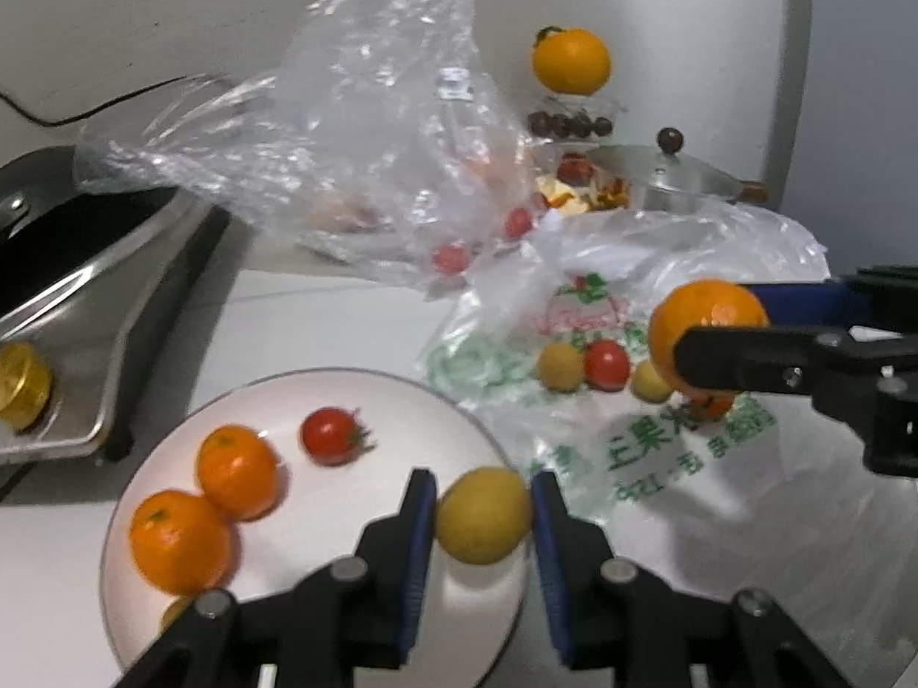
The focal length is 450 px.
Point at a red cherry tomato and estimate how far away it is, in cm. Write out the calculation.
Position in the image: (331, 436)
Opposite edges: (332, 407), (332, 467)
Size in pixels = 467 - 407 = 60 px
Real size ≈ 2.7 cm
Depth = focal length * real size / size in pixels = 450 * 2.7 / 60 = 20.2 cm
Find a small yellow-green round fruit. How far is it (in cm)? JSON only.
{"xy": [483, 516], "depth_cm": 10.7}
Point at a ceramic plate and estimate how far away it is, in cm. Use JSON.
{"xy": [117, 572], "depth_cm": 12.7}
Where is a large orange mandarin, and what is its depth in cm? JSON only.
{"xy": [709, 316], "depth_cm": 12.8}
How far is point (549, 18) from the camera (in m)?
0.49
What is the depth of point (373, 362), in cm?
27.1
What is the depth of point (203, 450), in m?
0.16
